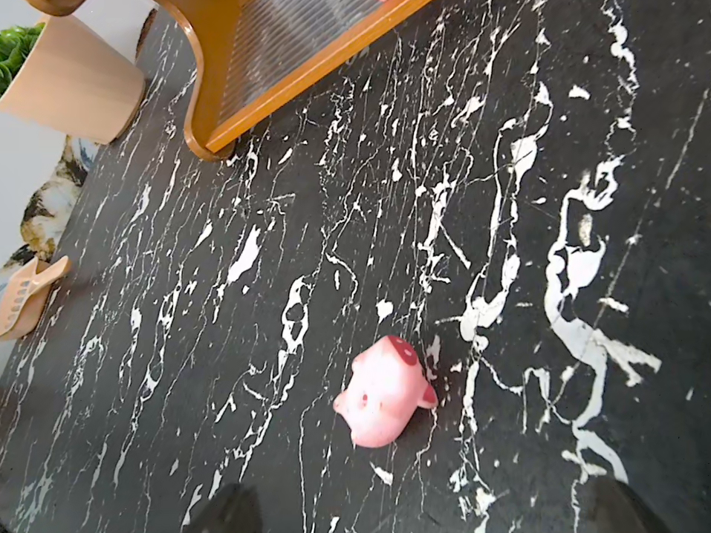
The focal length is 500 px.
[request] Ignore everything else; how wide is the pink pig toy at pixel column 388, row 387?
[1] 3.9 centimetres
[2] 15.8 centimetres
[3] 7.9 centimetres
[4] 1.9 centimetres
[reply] [1]
